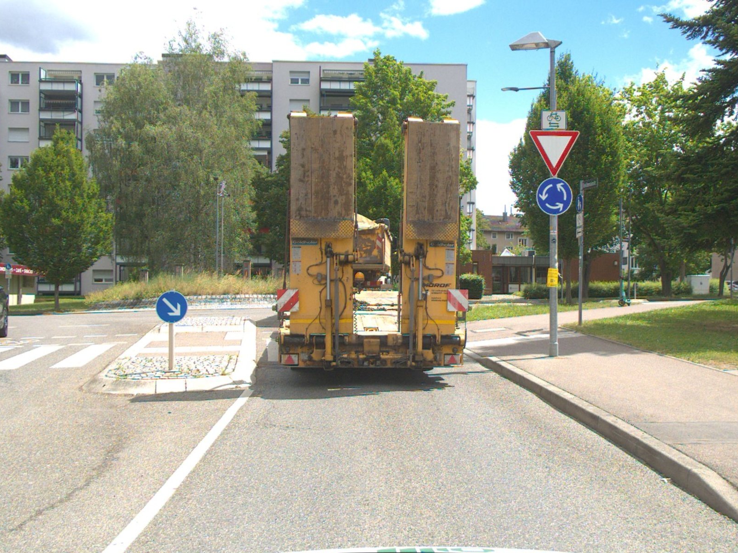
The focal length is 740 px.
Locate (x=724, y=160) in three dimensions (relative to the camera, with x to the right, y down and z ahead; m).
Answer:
(8.17, -2.54, 16.80)

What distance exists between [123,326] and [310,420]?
15.0 m

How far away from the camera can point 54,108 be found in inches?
3112

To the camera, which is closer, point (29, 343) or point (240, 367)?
point (240, 367)

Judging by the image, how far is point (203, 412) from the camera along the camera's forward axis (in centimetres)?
830

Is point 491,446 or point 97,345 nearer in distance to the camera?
point 491,446

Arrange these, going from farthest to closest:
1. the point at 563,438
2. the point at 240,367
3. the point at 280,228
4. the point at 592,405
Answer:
the point at 280,228 → the point at 240,367 → the point at 592,405 → the point at 563,438

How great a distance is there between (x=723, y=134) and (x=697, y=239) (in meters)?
2.91

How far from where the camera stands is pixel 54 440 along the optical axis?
7013 millimetres

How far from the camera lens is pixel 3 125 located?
77.6 metres

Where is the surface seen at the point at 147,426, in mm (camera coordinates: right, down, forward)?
(-2189, 1421, 7462)

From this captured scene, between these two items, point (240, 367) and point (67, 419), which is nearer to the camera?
point (67, 419)

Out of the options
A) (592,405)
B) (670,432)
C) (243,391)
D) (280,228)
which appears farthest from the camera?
(280,228)

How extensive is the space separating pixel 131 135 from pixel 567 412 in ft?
173

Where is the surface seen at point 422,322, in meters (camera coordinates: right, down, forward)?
(0.70, 0.57, 9.70)

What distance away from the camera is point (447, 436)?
7.20 m

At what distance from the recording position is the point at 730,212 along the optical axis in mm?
16574

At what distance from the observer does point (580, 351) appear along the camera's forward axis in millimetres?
12858

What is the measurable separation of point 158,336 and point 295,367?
8704 millimetres

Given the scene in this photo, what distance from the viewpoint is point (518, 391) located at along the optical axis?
31.4 feet

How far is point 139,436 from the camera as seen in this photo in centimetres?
717

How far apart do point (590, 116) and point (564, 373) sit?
864 inches

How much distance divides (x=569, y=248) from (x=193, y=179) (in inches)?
1237
